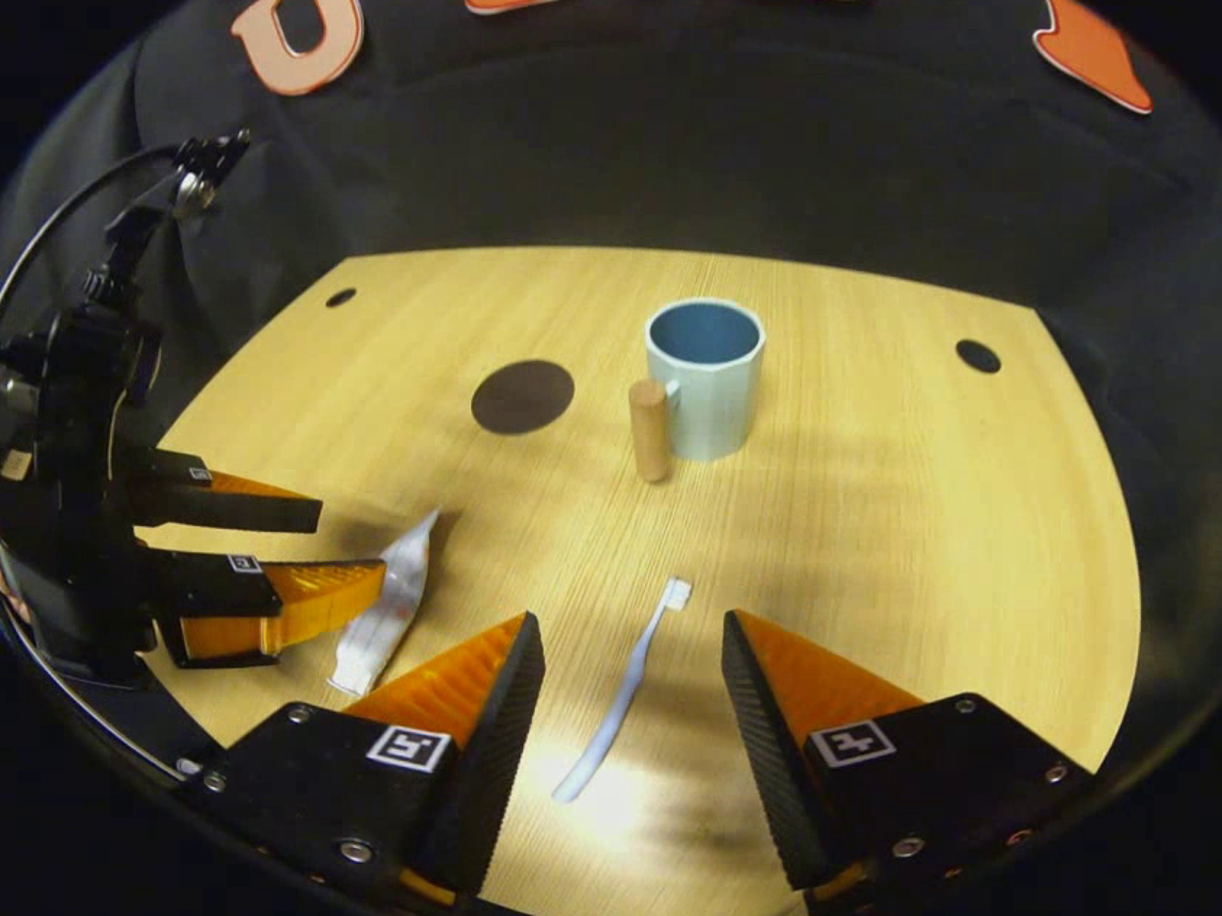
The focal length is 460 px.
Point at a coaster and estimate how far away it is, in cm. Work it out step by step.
Location: (522, 396)
Opposite edges: (471, 414), (573, 380)
Span in pixels = √((573 - 471)² + (414 - 380)²) = 108 px
Physical span ≈ 9.1 cm
Depth = focal length × physical span / span in pixels = 460 × 9.1 / 108 = 38.8 cm
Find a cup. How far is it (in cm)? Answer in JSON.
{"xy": [706, 374], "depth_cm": 25.0}
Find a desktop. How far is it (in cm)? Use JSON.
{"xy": [927, 515], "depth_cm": 26.7}
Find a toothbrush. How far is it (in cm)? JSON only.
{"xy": [625, 689], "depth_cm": 21.4}
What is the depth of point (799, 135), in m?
0.343
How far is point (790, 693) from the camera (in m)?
0.090
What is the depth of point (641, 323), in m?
0.435
